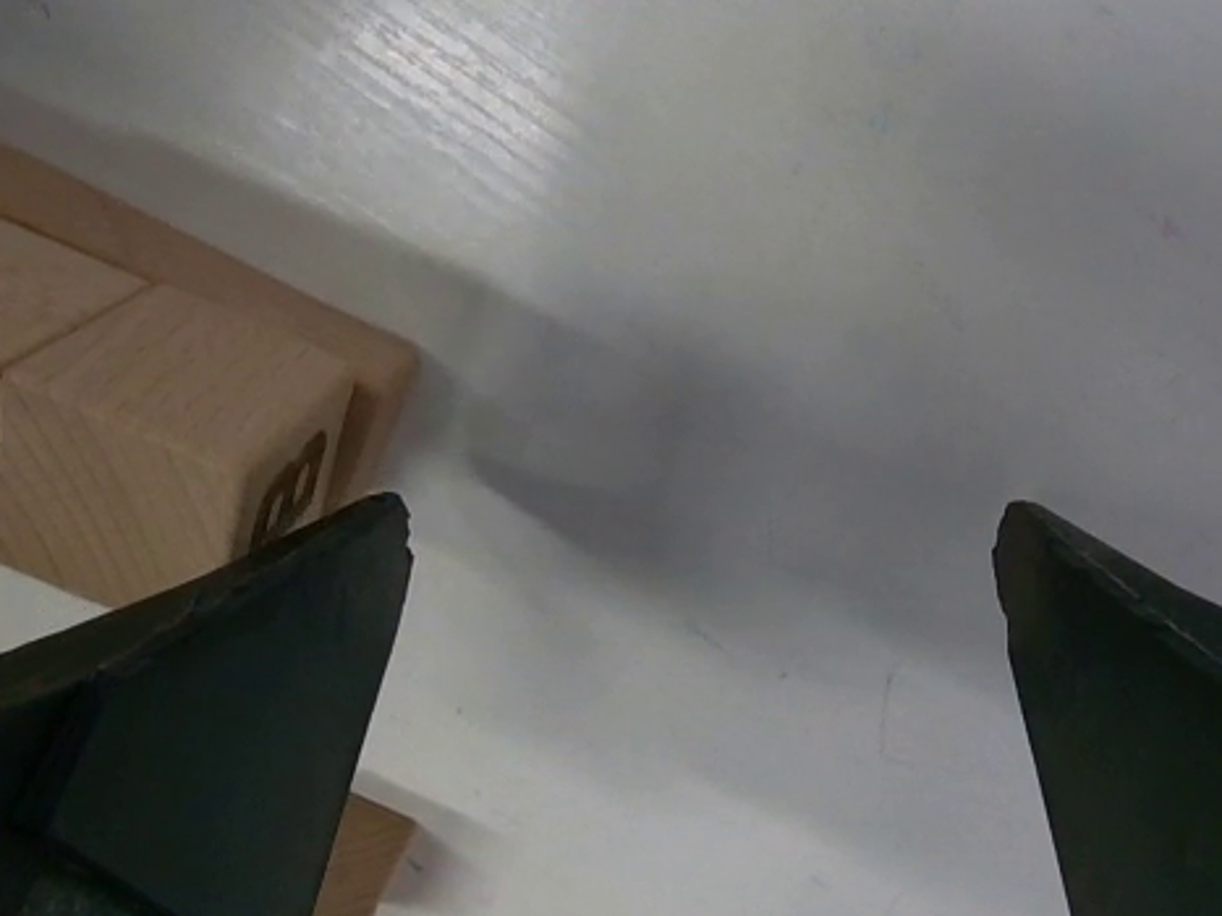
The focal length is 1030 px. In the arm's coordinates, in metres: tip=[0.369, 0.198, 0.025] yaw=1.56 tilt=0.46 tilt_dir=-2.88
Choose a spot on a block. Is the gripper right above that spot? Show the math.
Block: pixel (171, 433)
Where the gripper would land: (712, 483)
Gap right in the picture ≈ -0.058 m
Gap up in the picture ≈ 0.024 m
Picture right, in the arm's axes = (cos(yaw), sin(yaw)) = (cos(1.56), sin(1.56)) = (0.011, 1.000)
Picture up, in the arm's axes = (-sin(yaw), cos(yaw)) = (-1.000, 0.011)
Move = gap right · picture right + gap up · picture up = -0.058 · (0.011, 1.000) + 0.024 · (-1.000, 0.011) = (-0.025, -0.058) m
New position = tip + move = (0.369, 0.198) + (-0.025, -0.058) = (0.344, 0.140) m
Length of the move = √((-0.025)² + (-0.058)²) = 0.063 m
Lined up (within 0.02 m)? 0.063 ≥ 0.02, so no
